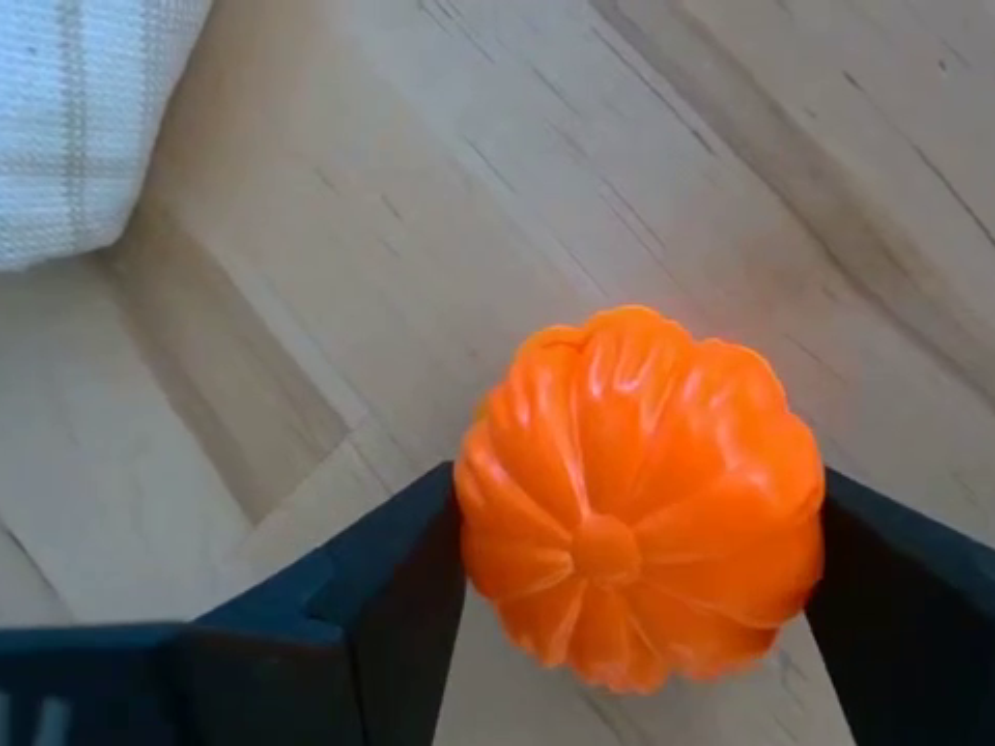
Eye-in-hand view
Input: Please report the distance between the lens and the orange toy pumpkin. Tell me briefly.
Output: Measured from the camera, the orange toy pumpkin is 8.3 cm away.
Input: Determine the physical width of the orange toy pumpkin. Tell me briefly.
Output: The estimated width of the orange toy pumpkin is 4.8 cm.
